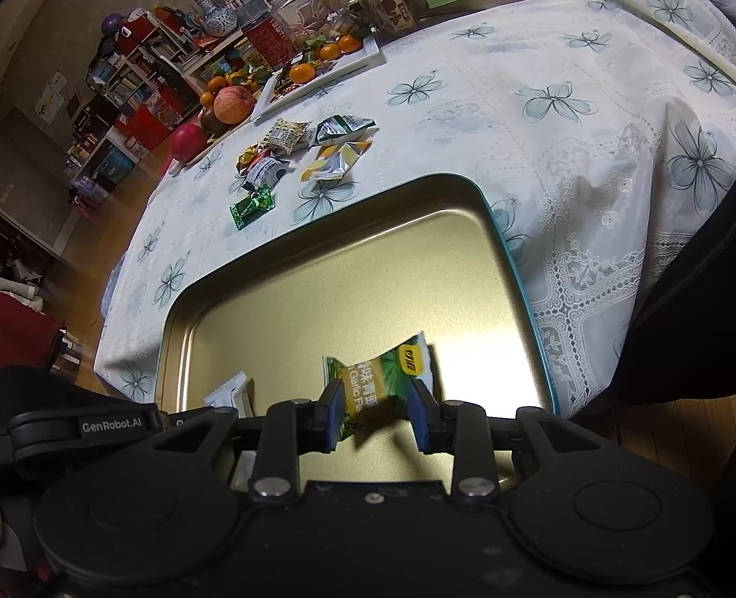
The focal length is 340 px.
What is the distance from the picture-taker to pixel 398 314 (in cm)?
23.1

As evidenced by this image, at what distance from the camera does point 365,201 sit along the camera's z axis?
25.2 centimetres

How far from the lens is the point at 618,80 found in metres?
0.23

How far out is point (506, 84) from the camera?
0.30 metres

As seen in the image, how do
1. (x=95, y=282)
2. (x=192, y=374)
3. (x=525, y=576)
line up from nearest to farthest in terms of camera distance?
(x=525, y=576), (x=192, y=374), (x=95, y=282)

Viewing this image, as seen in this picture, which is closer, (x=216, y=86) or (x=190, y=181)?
(x=190, y=181)

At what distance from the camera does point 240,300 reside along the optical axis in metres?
0.31

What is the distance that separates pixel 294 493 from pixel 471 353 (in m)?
0.16

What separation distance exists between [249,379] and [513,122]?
319mm

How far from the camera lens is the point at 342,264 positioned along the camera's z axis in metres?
0.27

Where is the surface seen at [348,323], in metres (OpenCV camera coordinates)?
(-0.013, 0.017, 0.246)

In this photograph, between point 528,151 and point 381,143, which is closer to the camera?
point 528,151

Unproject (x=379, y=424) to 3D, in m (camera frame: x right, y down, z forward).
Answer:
(0.007, 0.076, 0.201)

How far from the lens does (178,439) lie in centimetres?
7.3

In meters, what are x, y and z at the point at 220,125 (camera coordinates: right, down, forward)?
(-0.295, -0.344, 0.588)

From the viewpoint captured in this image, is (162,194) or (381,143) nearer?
(381,143)

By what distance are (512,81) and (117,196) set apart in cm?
335.6

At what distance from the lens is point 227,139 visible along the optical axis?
57.1 centimetres

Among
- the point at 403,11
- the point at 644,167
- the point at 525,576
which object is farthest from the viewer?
the point at 403,11

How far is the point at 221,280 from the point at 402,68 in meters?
0.37

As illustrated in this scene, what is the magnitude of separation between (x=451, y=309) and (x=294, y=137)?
11.98 inches

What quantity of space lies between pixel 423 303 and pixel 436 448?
0.456ft

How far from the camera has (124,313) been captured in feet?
1.52
